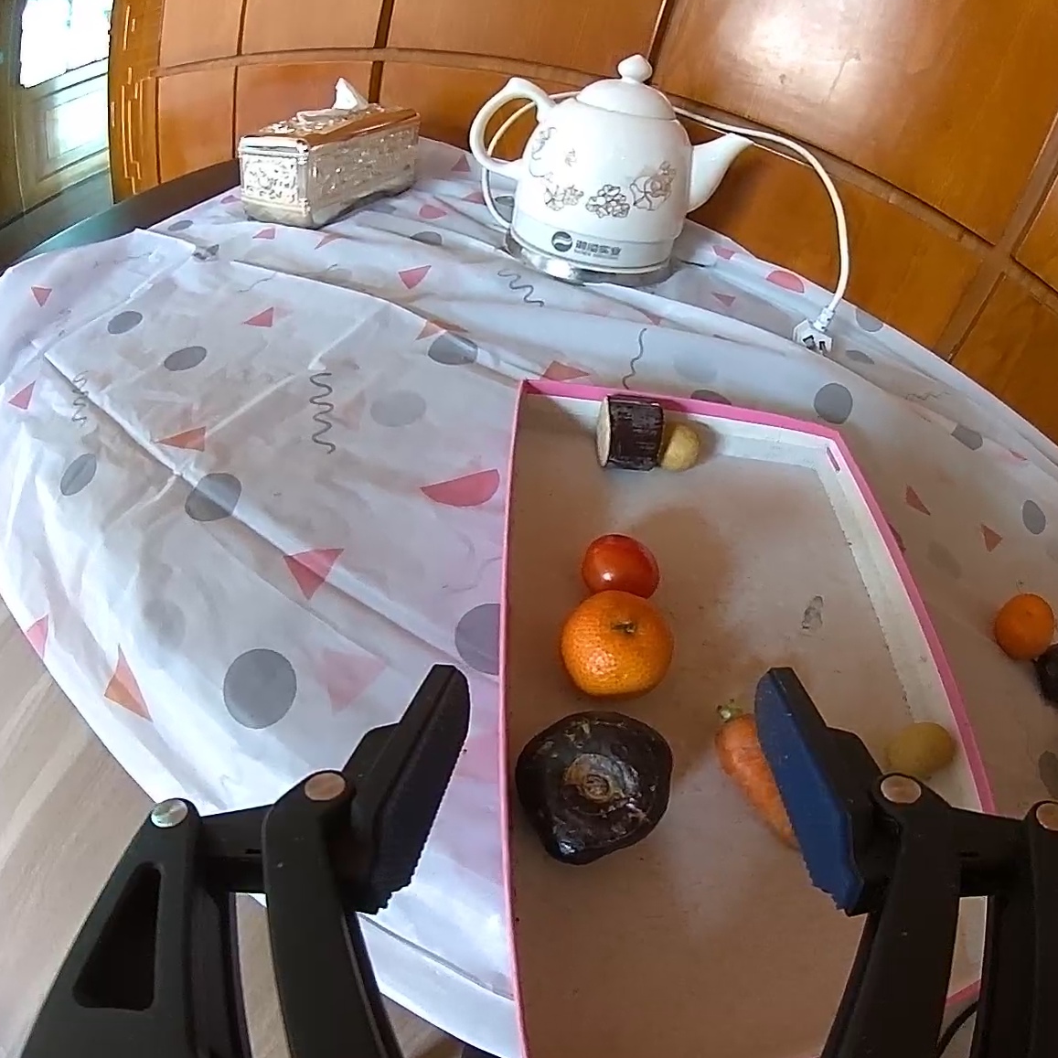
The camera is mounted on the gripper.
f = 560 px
- A case fits the small orange at (x=616, y=646) snugly. Would there be room to spare if the silver tissue box at (x=306, y=167) were put in it instead?
- no
- If you moved each item into the custom-cut foam slot meant for the other, which would drop in easily, the silver tissue box at (x=306, y=167) or the small orange at (x=616, y=646)?
- the small orange
